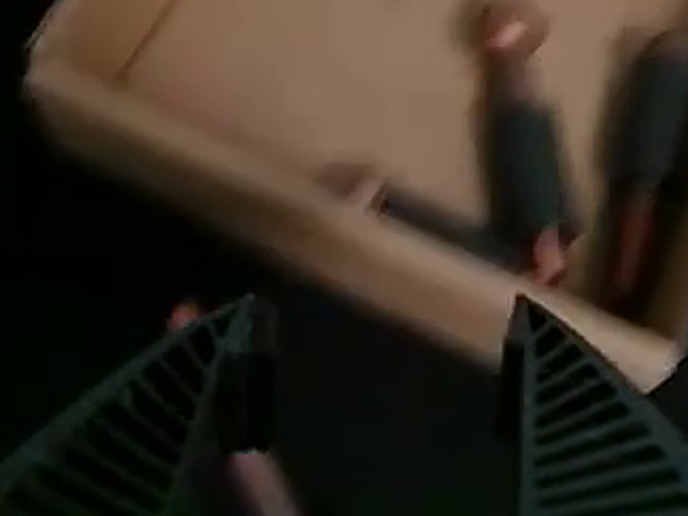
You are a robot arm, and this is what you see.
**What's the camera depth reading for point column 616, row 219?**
Approx. 0.245 m

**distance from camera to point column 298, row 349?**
Approx. 0.233 m

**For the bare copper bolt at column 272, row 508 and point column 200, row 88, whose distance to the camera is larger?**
Point column 200, row 88

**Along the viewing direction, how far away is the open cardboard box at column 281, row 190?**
Approx. 0.206 m

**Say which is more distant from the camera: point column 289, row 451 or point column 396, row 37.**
Point column 396, row 37

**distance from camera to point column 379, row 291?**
Approx. 0.230 m

